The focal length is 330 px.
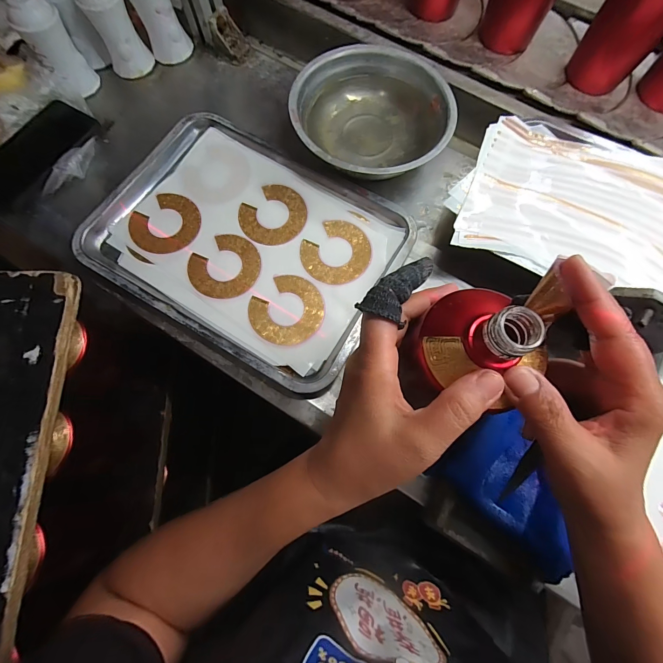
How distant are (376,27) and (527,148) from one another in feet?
0.942

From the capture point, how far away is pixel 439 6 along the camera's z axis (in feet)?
1.579

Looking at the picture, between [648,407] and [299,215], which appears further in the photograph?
[299,215]

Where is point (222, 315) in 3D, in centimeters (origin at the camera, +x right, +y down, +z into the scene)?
(-12.1, -1.8, 36.8)

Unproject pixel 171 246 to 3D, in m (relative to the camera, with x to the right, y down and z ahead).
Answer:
(-0.193, -0.103, 0.401)

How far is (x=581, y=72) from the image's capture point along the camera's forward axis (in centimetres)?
45.6

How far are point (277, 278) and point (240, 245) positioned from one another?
62 millimetres

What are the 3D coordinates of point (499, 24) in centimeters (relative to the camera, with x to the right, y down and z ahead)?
(23.1, -42.3, 45.7)

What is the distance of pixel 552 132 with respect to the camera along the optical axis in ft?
1.320

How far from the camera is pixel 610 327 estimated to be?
0.172m

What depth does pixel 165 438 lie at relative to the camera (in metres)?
0.487

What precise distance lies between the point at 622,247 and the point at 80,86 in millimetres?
716

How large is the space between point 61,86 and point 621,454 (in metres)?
0.703

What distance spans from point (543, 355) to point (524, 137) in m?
0.330

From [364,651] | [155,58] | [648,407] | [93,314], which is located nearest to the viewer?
[648,407]

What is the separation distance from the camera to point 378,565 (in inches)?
11.91

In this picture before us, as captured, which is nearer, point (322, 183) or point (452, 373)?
point (452, 373)

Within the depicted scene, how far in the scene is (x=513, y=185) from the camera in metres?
0.377

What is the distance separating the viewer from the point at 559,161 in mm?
389

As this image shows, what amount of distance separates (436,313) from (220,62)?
537mm

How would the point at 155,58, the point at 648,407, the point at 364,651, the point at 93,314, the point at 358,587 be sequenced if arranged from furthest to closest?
the point at 155,58, the point at 93,314, the point at 358,587, the point at 364,651, the point at 648,407

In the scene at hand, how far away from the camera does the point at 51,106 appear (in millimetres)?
453

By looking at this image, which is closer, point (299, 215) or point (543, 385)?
point (543, 385)
